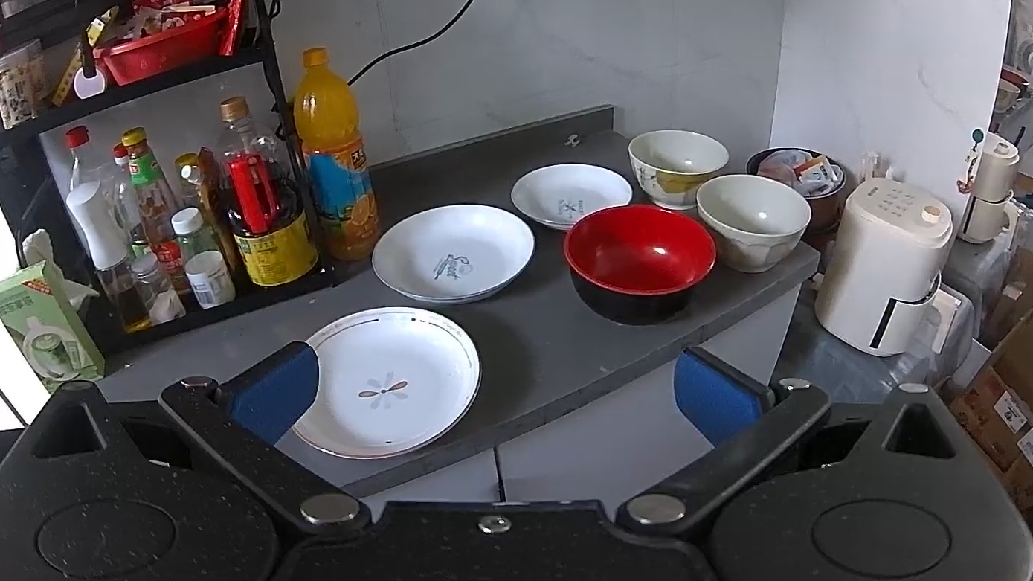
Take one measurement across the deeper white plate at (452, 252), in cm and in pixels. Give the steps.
Physical size ~ 19.9 cm
Edge pixels: (372, 254), (532, 254)
Apparent size = 532 - 372 = 160 px
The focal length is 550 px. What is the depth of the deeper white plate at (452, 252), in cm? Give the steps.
Distance from the camera = focal length * physical size / apparent size = 550 * 19.9 / 160 = 68.4 cm
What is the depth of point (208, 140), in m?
0.69
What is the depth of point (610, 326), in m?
0.58
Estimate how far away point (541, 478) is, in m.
0.58
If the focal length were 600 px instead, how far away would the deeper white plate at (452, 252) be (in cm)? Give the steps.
Distance from the camera = focal length * physical size / apparent size = 600 * 19.9 / 160 = 74.6 cm
